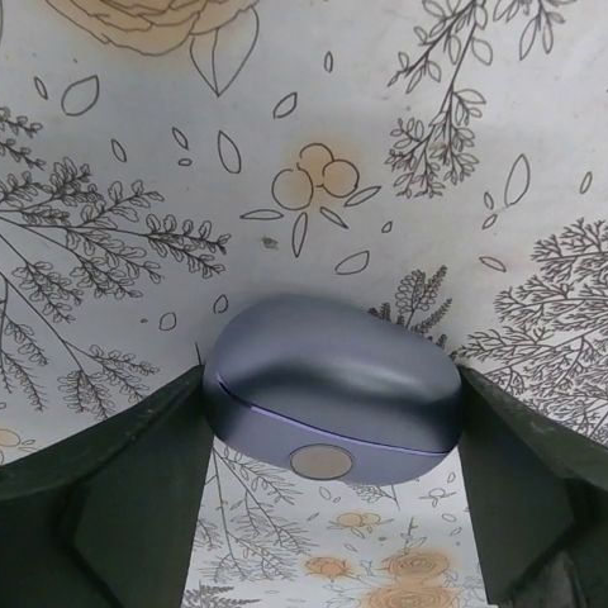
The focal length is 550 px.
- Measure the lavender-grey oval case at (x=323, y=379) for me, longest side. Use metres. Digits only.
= 0.059
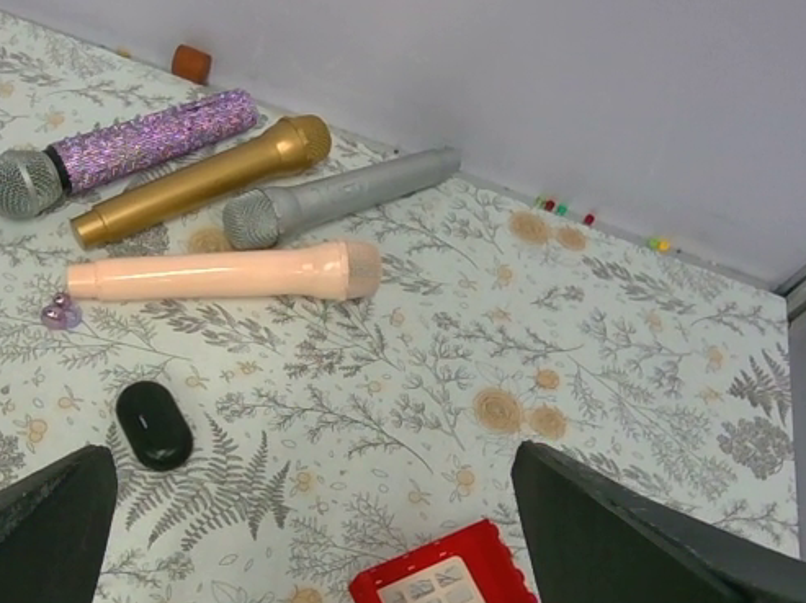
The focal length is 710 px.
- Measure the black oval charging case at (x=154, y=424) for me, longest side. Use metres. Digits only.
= 0.064
